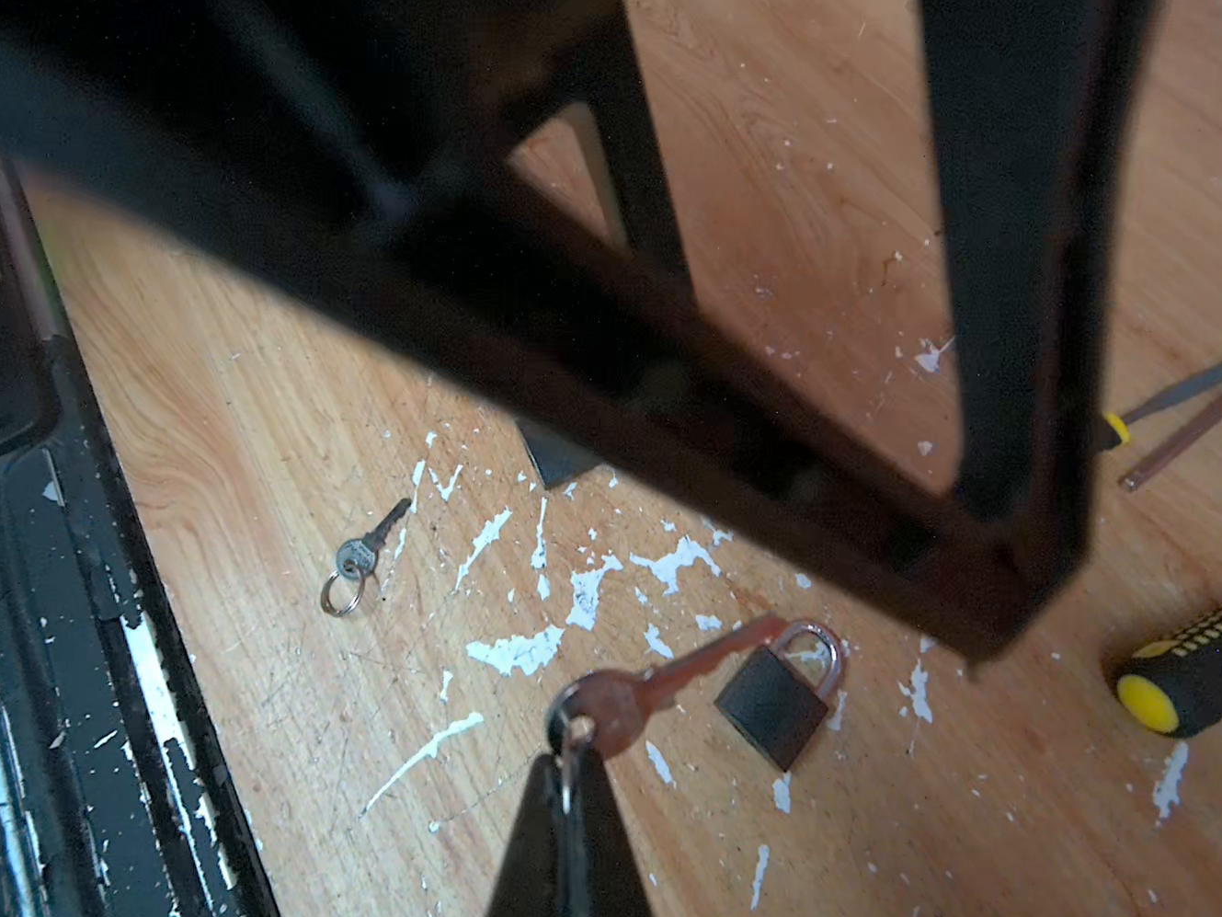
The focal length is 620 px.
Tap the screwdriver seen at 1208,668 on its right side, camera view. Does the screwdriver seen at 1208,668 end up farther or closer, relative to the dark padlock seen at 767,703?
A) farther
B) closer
B
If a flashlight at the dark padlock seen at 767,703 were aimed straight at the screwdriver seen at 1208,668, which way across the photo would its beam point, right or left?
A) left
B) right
B
